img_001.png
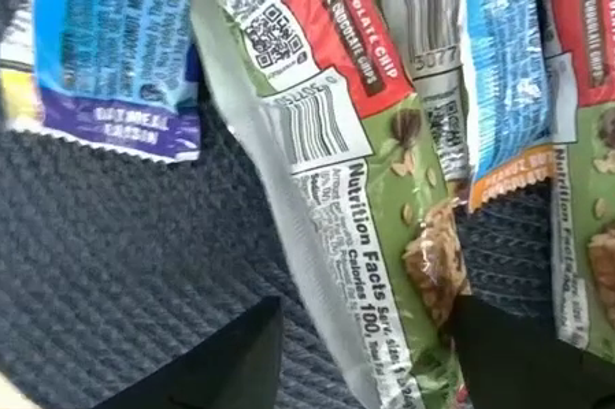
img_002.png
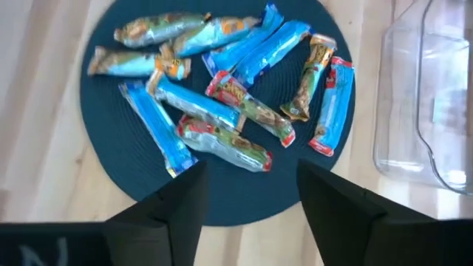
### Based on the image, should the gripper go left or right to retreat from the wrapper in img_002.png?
left

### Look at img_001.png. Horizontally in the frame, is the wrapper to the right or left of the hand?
left

